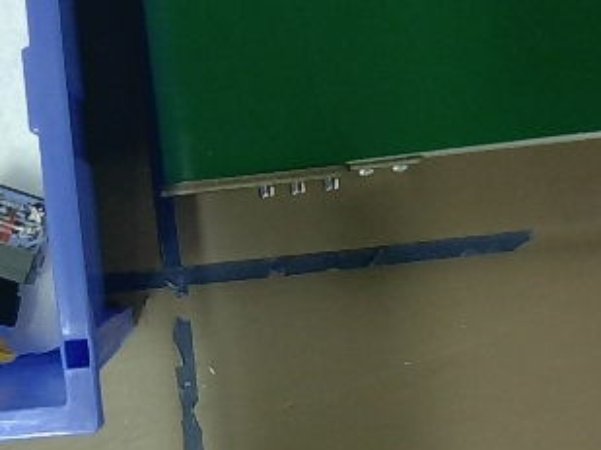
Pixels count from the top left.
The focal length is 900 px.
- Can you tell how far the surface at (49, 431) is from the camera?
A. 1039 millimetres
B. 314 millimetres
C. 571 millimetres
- B
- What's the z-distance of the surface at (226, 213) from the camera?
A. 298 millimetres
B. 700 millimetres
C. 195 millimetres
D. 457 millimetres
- D
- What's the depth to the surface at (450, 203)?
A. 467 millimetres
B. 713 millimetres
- A
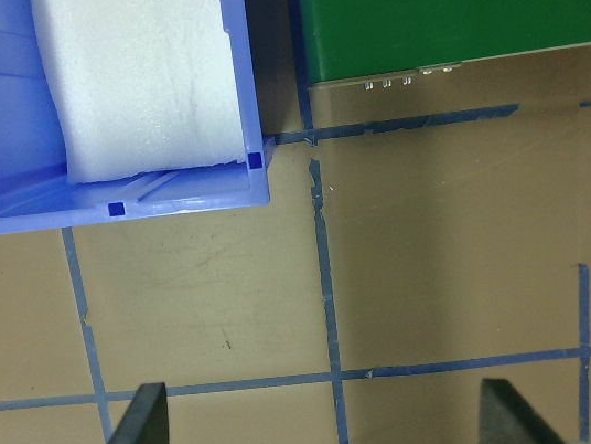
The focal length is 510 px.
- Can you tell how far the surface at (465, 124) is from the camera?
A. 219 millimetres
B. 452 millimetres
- B
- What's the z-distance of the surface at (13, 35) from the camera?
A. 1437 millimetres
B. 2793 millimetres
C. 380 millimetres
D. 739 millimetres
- C
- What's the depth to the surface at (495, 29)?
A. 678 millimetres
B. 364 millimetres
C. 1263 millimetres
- B
